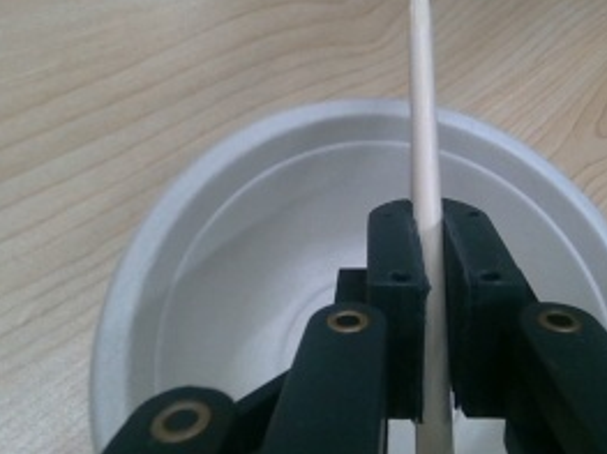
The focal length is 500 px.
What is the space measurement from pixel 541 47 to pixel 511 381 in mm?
203

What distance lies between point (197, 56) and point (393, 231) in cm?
13.6

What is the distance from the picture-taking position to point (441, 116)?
0.136m

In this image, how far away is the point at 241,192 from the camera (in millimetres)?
129

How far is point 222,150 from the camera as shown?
0.407 ft

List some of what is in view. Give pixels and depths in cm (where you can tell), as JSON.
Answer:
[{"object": "wooden stick", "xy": [421, 111]}, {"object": "white bowl", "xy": [229, 259], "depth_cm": 13.6}]

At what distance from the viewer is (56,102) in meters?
0.180

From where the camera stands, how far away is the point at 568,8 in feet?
0.785

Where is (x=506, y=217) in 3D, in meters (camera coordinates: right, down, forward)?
(0.061, -0.003, 0.143)

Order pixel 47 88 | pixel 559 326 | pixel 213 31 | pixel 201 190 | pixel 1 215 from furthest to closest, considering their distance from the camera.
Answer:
1. pixel 213 31
2. pixel 47 88
3. pixel 1 215
4. pixel 201 190
5. pixel 559 326

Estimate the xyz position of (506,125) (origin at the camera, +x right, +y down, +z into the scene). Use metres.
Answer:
(0.085, -0.043, 0.201)

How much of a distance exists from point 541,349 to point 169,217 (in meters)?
0.082

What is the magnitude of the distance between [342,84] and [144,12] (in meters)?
0.081

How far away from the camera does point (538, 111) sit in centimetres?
20.6

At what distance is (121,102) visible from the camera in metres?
0.183

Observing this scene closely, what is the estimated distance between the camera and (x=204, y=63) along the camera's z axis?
0.195 m

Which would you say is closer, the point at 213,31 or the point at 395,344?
the point at 395,344

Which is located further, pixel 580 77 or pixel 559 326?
pixel 580 77
